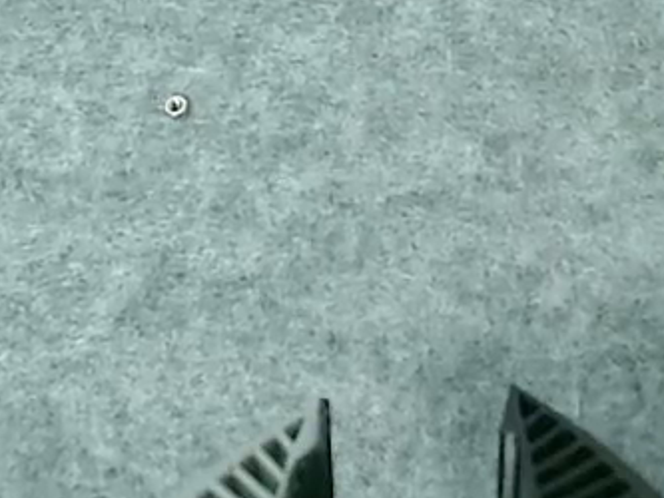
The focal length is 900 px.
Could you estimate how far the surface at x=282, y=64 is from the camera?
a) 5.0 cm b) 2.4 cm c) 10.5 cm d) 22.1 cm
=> d) 22.1 cm
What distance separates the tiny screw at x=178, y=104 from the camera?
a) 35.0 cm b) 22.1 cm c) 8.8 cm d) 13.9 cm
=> b) 22.1 cm
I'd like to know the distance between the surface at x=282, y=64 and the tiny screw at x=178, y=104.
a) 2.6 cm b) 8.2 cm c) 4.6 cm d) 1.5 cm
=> a) 2.6 cm
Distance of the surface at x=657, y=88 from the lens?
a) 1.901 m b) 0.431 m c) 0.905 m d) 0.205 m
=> d) 0.205 m
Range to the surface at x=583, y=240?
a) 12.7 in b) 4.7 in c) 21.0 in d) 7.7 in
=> d) 7.7 in
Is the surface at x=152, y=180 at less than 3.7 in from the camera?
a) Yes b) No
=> b) No
